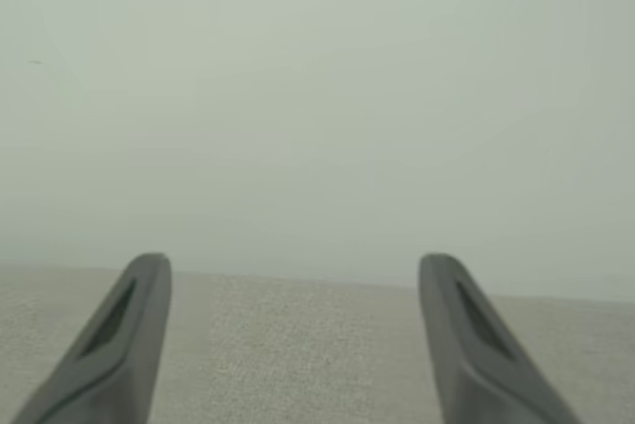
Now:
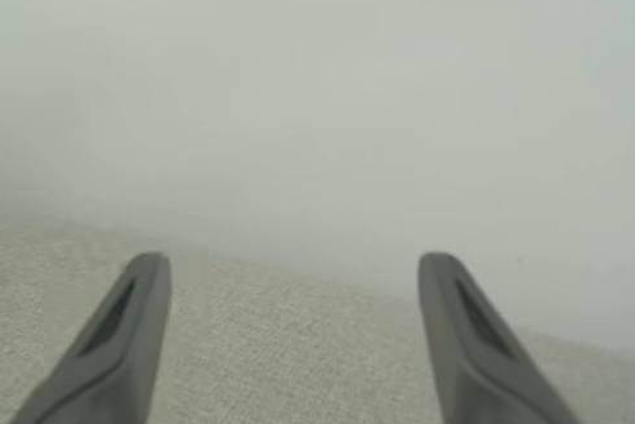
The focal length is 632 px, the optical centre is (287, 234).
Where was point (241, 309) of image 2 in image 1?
[234, 306]
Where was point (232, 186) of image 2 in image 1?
[208, 220]
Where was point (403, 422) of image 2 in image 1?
[355, 355]
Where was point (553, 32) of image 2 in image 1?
[432, 68]
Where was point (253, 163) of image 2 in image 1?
[222, 199]
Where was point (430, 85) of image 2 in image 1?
[350, 119]
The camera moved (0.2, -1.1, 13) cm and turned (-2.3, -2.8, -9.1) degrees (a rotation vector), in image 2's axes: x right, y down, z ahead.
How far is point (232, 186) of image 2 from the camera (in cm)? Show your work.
Match in image 1: (208, 220)
Lens distortion: small
Corrected for the turn = (208, 220) rotated by (2.3, 2.8, 9.1) degrees = (244, 185)
Shift in x = 244 − 232 = 12 px
Pixels from centre = 244 − 287 = -43 px
Depth = (focal length × move right − pixels from centre × move ahead) ÷ shift = (632 × 0.2 − (-43) × 13) ÷ 12 = (126.4 − (-559)) ÷ 12 = 685.4 ÷ 12 = 57.1 cm
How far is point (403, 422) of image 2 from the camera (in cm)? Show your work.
Match in image 1: (355, 355)
Lens distortion: small
Corrected for the turn = (355, 355) rotated by (2.3, 2.8, 9.1) degrees = (368, 341)
Shift in y = 341 − 422 = -81 px
Pixels from centre = 341 − 234 = 107 px
Depth = (focal length × move down − pixels from centre × move ahead) ÷ shift = (632 × (-1.1) − 107 × 13) ÷ (-81) = (-695.2 − 1391) ÷ (-81) = -2086.2 ÷ (-81) = 25.8 cm
